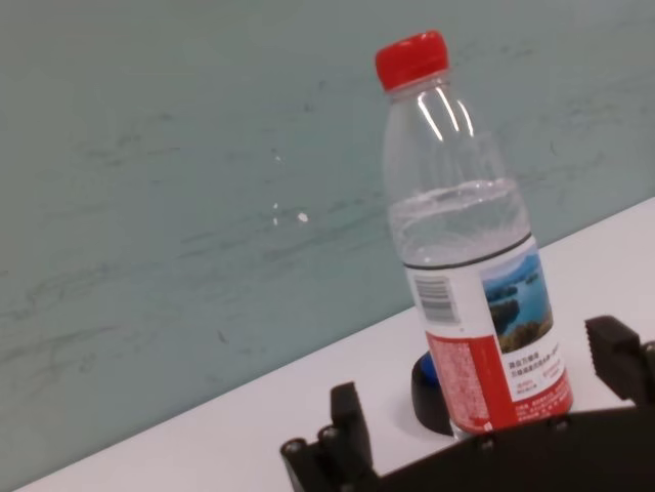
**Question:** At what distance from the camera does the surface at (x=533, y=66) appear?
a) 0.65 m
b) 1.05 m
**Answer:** a

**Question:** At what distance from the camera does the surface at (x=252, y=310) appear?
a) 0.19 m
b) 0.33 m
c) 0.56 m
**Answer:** c

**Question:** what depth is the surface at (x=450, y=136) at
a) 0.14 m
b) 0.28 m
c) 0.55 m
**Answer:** b

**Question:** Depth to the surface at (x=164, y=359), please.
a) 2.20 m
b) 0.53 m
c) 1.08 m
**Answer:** b

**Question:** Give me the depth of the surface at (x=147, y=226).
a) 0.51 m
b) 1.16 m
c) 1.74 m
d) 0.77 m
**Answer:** a

